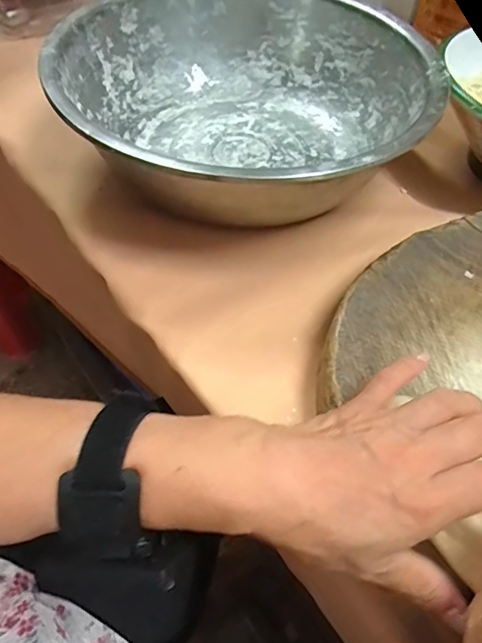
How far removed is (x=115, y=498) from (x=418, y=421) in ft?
0.488

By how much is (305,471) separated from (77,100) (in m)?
0.384

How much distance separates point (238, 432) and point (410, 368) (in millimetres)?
110

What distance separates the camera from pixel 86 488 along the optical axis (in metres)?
0.211

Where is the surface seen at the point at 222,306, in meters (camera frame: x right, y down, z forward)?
(-0.015, -0.012, 0.386)

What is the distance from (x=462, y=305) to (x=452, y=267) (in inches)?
1.48

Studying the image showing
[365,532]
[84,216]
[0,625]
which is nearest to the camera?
[365,532]

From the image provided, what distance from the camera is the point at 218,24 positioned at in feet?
1.801

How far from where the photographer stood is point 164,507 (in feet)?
0.695

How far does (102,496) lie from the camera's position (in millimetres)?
210

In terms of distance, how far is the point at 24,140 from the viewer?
1.700 feet

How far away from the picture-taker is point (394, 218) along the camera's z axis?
454 mm

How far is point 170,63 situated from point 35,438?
47.6cm

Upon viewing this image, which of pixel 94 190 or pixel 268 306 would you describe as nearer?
pixel 268 306

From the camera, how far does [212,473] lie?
21.4cm

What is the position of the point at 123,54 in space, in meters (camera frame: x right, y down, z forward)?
(-0.123, -0.281, 0.505)

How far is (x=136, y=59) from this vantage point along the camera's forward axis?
1.709 feet

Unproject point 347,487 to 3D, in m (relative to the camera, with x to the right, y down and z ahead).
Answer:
(0.048, 0.074, 0.216)

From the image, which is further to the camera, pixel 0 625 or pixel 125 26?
pixel 125 26

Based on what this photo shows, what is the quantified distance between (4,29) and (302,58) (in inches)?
15.49

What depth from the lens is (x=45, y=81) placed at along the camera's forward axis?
0.381 m

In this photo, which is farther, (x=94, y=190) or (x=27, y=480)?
(x=94, y=190)

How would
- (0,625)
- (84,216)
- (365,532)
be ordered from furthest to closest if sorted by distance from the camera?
1. (84,216)
2. (0,625)
3. (365,532)
